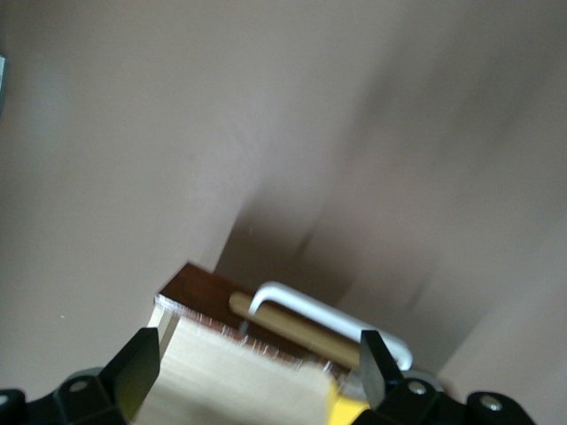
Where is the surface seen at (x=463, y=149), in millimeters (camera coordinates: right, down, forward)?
(206, -75, 395)

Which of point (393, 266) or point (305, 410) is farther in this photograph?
point (305, 410)

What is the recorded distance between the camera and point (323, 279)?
470mm

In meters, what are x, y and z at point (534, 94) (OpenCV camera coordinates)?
(0.270, -0.130, 0.368)

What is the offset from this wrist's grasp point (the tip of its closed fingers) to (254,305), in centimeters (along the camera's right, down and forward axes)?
(-1.8, 2.6, 15.6)

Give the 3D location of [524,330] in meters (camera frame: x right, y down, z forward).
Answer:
(0.321, 0.157, 0.456)

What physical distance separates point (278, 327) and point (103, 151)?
0.328 m

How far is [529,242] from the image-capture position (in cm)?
41.8

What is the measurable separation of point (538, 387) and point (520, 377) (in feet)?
0.096

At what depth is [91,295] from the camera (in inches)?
20.86

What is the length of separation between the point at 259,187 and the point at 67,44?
291mm

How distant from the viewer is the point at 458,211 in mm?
418

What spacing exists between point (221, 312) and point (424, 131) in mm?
299

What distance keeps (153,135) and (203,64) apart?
0.110m

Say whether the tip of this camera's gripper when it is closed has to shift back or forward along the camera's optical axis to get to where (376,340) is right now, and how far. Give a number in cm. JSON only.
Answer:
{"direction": "back", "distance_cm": 2.9}

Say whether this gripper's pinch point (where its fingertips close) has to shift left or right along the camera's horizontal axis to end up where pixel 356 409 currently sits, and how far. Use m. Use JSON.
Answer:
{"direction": "right", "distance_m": 0.090}

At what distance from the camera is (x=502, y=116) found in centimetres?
37.9

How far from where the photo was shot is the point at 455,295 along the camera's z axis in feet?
1.485

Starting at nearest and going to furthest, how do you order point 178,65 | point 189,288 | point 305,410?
point 189,288 < point 178,65 < point 305,410

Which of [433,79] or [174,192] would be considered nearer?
[433,79]

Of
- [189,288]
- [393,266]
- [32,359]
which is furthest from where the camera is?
[32,359]

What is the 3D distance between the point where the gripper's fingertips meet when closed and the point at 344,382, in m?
0.216

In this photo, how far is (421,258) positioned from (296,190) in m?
0.184

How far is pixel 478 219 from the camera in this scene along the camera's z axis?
0.418 m

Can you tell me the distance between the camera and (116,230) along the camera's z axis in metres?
0.488

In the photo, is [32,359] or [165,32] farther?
[32,359]

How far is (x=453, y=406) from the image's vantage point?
0.338ft
